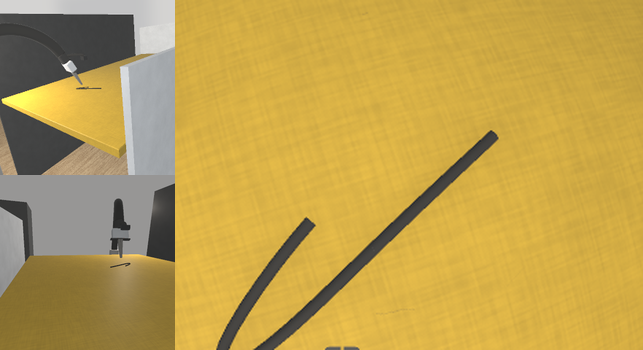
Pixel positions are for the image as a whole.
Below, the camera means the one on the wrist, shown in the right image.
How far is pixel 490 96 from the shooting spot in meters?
0.196

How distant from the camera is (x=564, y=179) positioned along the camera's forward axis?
195mm

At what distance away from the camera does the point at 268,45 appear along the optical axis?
7.26 inches

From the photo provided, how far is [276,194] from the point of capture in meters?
0.172

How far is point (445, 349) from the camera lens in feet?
0.561

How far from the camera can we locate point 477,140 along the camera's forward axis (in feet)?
0.626

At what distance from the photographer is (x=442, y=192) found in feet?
0.602

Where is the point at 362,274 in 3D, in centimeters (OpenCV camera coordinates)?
(-2.0, 4.3, 17.1)

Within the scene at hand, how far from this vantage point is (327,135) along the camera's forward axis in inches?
7.10

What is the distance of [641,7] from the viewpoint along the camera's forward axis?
22.9cm
